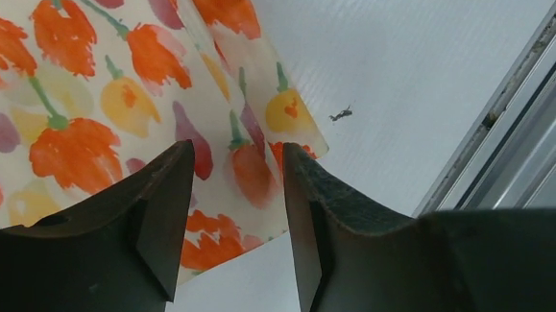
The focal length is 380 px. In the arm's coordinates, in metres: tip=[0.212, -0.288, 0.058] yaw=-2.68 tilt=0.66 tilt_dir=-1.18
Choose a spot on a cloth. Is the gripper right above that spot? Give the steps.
Cloth: pixel (105, 40)
Where the gripper would land: (235, 123)
Offset right in the image ≈ -0.060 m
Offset up in the image ≈ 0.042 m
Image right, in the arm's axes = (cos(yaw), sin(yaw)) = (cos(-2.68), sin(-2.68)) = (-0.895, -0.445)
Image up, in the arm's axes = (-sin(yaw), cos(yaw)) = (0.445, -0.895)
Move = offset right × image right + offset up × image up = -0.060 × (-0.895, -0.445) + 0.042 × (0.445, -0.895) = (0.072, -0.011) m
Target = tip + move = (0.212, -0.288) + (0.072, -0.011) = (0.284, -0.299) m
Distance to move = √(0.072² + (-0.011)²) = 0.073 m
Lined up (within 0.02 m)? 0.073 ≥ 0.02, so no
